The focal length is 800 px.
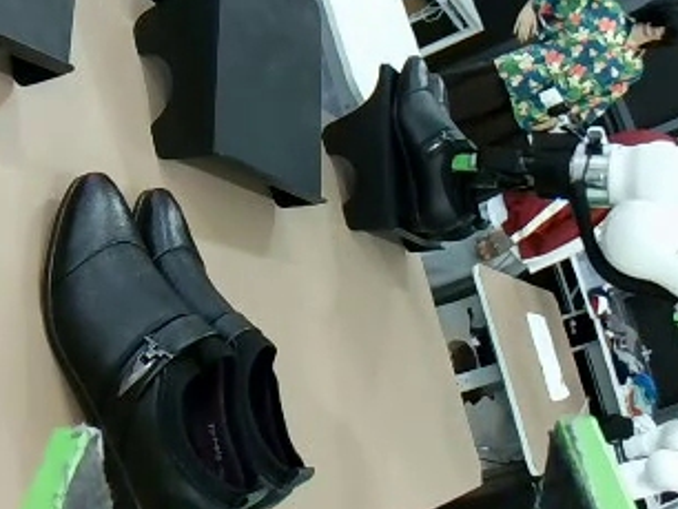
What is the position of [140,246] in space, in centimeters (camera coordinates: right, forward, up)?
(-14.7, 58.6, 0.5)

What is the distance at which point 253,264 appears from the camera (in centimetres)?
82.7

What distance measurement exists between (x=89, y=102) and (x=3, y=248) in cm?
19.1

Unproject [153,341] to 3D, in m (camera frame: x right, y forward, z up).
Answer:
(-0.121, 0.516, -0.058)

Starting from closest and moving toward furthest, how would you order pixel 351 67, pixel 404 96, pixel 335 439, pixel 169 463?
pixel 169 463
pixel 335 439
pixel 404 96
pixel 351 67

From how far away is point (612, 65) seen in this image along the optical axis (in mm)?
3141

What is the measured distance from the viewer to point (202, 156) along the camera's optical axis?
70.8 centimetres

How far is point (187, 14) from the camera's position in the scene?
0.741 metres

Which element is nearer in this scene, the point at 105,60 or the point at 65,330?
the point at 65,330

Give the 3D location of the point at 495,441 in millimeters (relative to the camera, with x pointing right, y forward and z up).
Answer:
(449, 2244, -540)

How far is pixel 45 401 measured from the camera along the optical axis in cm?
50.1

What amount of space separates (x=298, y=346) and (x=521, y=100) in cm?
260.2

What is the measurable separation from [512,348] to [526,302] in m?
0.396

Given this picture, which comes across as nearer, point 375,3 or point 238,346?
point 238,346

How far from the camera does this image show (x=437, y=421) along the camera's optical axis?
1156mm

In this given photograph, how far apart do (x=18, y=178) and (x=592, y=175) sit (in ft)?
2.464

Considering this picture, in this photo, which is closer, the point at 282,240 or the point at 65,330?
the point at 65,330

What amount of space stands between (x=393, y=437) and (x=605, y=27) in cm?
262.6

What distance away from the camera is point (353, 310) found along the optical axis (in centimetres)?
101.6

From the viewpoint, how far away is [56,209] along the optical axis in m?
0.575

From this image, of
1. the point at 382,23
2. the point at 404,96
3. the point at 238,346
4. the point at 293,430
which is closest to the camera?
the point at 238,346

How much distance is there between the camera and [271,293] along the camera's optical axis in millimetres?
838

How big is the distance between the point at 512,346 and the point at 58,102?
1.794 meters
